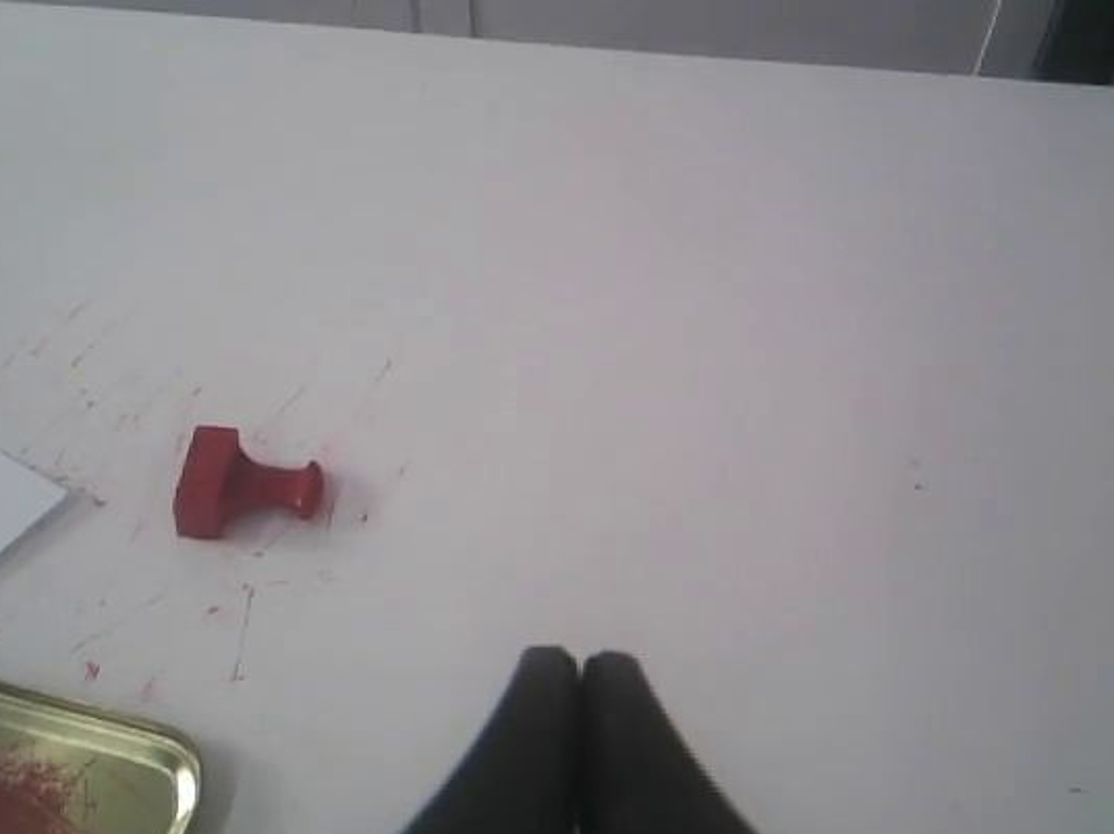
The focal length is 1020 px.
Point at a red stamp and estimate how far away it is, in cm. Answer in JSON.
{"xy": [241, 486], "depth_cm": 40.3}
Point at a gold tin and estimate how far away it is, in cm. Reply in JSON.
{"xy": [23, 820], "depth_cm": 32.9}
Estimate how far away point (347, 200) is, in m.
0.54
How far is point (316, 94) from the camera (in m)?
0.60
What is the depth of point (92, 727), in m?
0.35
